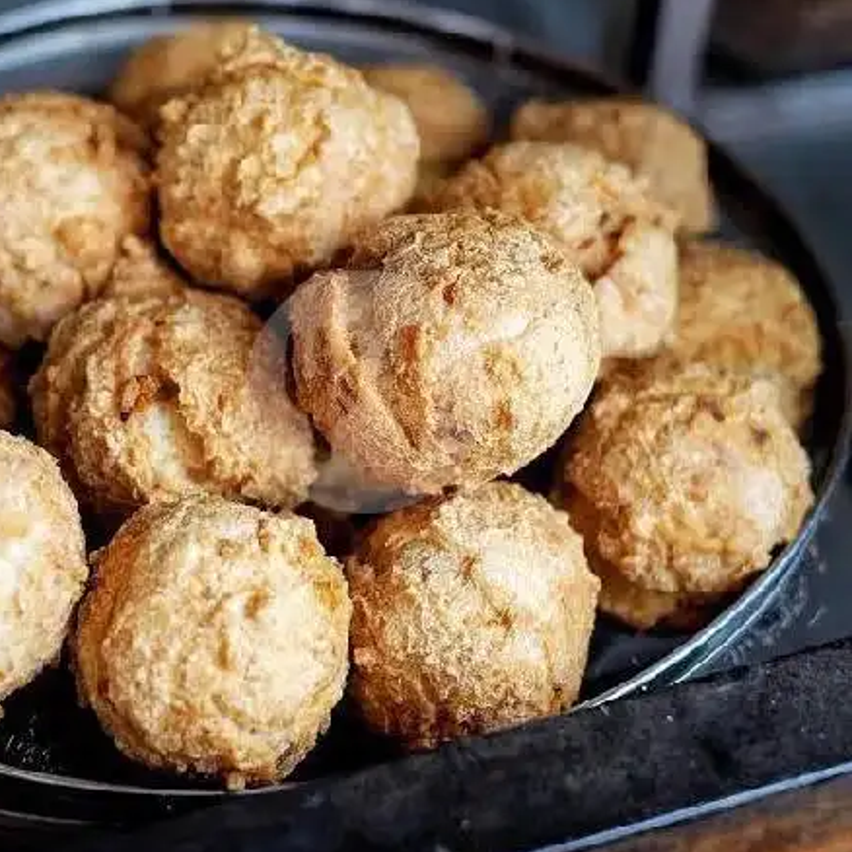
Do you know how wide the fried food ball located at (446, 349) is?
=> About 4.9 cm.
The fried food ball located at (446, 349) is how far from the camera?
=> About 34.8 cm.
